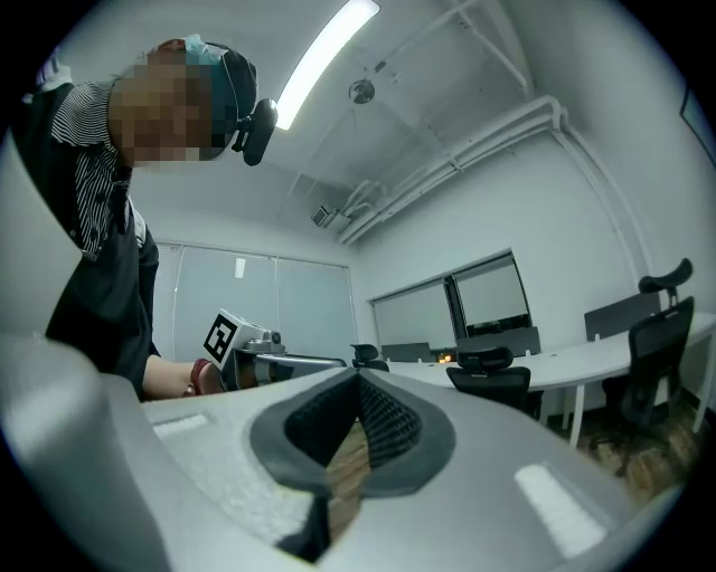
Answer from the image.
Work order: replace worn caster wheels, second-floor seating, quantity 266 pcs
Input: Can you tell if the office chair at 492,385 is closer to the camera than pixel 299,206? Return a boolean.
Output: true
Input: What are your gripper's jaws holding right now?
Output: Nothing that can be seen
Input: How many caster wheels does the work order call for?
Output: The work order calls for 266 pcs.
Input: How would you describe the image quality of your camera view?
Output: It is a wide fisheye view with dark corners, slightly soft, and the person's face is pixelated.
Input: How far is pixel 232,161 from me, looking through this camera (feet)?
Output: Looks like 6.4 ft.
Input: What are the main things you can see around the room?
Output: A person, office chairs, desks, dividers, windows, ceiling pipes and a light
